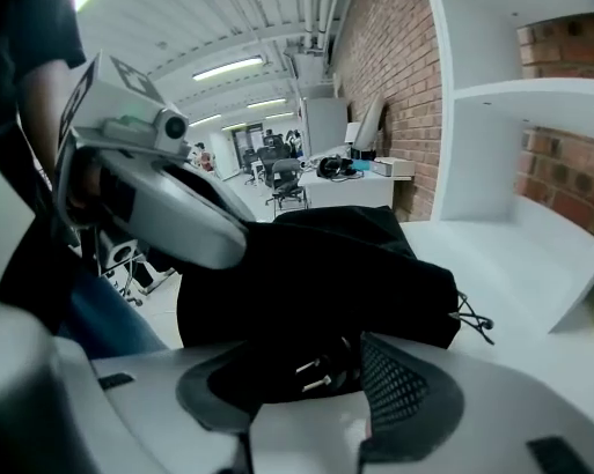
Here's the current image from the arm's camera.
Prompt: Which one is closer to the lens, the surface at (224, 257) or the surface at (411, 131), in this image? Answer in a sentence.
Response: The surface at (224, 257) is closer to the camera.

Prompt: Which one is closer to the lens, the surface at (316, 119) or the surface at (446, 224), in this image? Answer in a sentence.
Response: The surface at (446, 224) is closer to the camera.

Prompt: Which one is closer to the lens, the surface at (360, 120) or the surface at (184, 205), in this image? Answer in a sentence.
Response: The surface at (184, 205) is closer to the camera.

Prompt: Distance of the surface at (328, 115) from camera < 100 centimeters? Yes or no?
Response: No.

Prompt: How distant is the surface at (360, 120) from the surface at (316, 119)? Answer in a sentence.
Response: It's about 55.9 centimeters.

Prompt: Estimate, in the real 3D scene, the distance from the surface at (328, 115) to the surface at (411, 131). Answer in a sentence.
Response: I get 141.9 centimeters.

